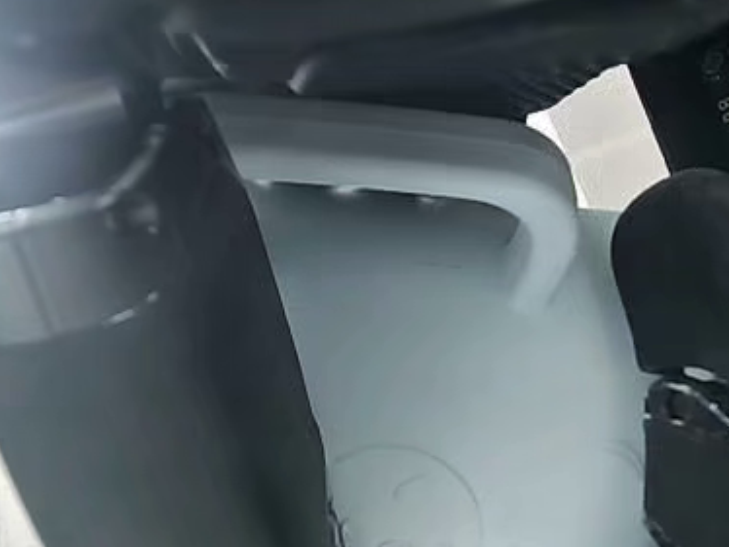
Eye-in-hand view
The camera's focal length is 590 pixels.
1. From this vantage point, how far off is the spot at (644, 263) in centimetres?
8.8 centimetres
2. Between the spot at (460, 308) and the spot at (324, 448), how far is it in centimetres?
3.0 centimetres
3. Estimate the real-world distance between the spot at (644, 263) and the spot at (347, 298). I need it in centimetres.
4.3 centimetres
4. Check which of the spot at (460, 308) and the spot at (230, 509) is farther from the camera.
the spot at (460, 308)
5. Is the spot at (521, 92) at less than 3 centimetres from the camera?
no
